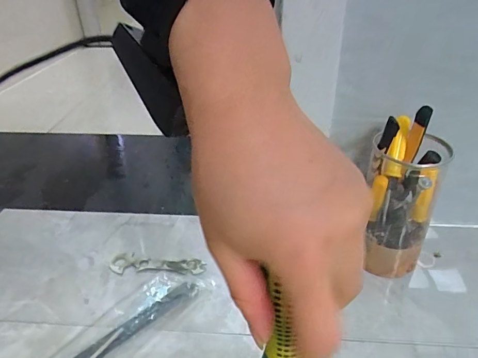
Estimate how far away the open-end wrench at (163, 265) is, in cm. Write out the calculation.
Edges: (109, 263), (206, 264)
Actual span across the view ≈ 13.1 cm
Span in pixels = sqrt((206 - 109)^2 + (264 - 263)^2) = 97 px
Focal length ≈ 370 px
Depth = focal length * actual span / span in pixels = 370 * 13.1 / 97 = 50.0 cm
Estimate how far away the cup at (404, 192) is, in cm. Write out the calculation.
Edges: (428, 105), (370, 273)
Actual span across the view ≈ 22.1 cm
Span in pixels = sqrt((428 - 370)^2 + (273 - 105)^2) = 178 px
Depth = focal length * actual span / span in pixels = 370 * 22.1 / 178 = 45.9 cm
